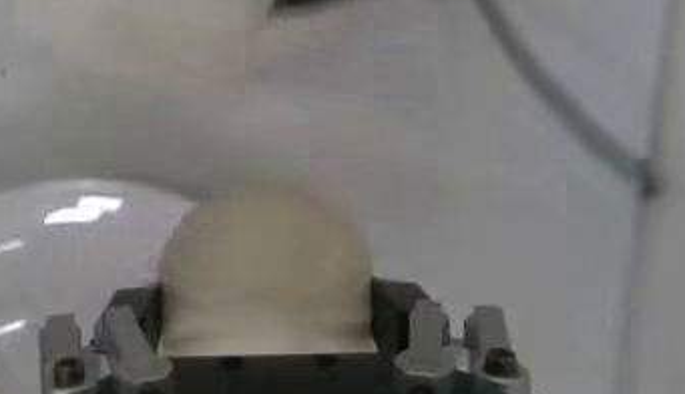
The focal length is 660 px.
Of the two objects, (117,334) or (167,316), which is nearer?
(117,334)

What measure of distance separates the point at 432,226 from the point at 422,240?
0.011 metres

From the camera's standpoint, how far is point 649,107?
0.491 meters

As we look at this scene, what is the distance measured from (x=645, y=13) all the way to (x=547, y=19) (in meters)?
0.077

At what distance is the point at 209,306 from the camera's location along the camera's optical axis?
20.8 cm

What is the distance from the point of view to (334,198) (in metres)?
0.425

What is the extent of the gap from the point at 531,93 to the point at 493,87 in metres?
0.028

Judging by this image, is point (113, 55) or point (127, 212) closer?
point (113, 55)

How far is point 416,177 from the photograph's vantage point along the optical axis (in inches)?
17.36

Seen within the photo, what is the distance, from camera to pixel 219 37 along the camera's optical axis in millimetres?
213

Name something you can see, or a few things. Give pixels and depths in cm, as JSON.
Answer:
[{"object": "bun", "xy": [264, 270], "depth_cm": 21.4}]

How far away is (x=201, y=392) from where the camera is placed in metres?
0.153

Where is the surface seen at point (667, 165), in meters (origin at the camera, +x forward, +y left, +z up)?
(0.493, -0.223, 0.023)

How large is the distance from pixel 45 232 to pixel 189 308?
19.1cm

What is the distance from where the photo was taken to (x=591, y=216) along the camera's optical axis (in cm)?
47.5

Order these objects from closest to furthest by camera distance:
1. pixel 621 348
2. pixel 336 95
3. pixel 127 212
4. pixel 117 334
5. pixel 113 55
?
1. pixel 117 334
2. pixel 113 55
3. pixel 127 212
4. pixel 336 95
5. pixel 621 348

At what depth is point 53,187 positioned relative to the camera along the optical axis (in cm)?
35.3

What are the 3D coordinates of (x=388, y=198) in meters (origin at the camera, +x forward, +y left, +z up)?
(0.435, -0.028, 0.000)
